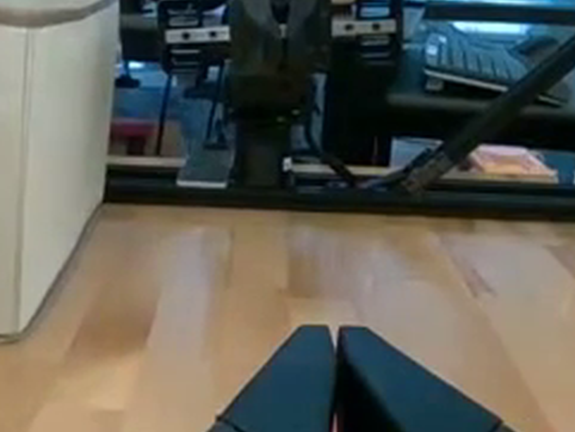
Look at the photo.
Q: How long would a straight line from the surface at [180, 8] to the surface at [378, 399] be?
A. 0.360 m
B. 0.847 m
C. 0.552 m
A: C.
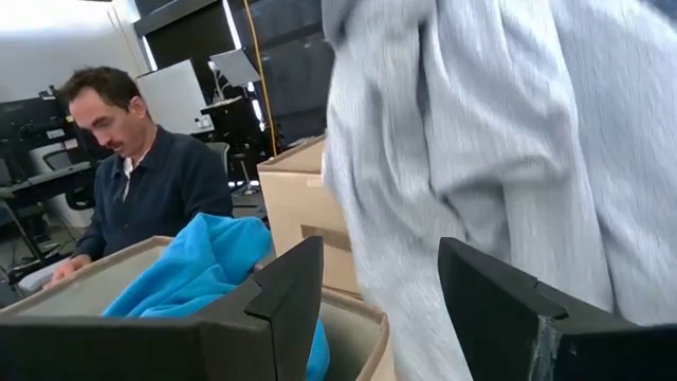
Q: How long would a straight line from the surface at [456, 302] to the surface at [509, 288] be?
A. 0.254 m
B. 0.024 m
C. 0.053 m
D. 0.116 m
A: B.
